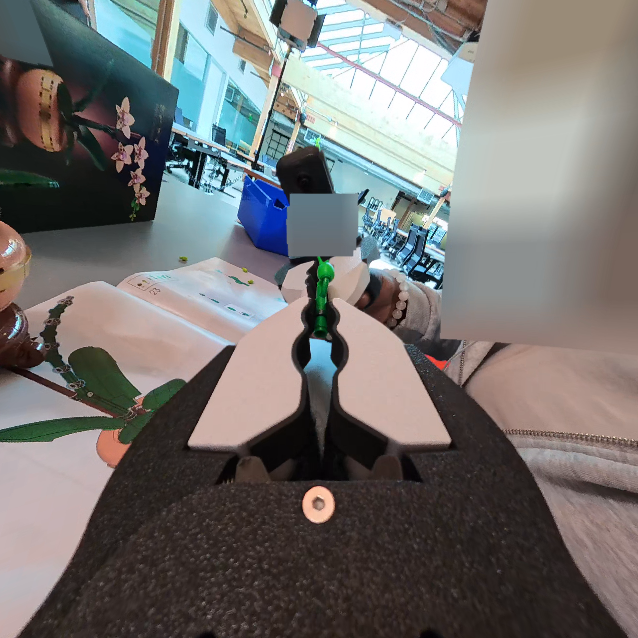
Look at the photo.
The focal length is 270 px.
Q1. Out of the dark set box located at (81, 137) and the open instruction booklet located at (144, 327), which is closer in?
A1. The open instruction booklet sits closer.

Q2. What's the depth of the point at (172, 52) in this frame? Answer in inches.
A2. Approximately 140.3 in.

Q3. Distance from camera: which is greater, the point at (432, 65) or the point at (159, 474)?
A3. The farther one is the point at (432, 65).

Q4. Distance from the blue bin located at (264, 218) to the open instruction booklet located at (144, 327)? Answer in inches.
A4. ~14.6 in

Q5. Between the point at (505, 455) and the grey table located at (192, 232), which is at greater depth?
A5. The grey table located at (192, 232) is deeper.

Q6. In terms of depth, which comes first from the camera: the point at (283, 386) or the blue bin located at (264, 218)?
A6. That's the point at (283, 386).

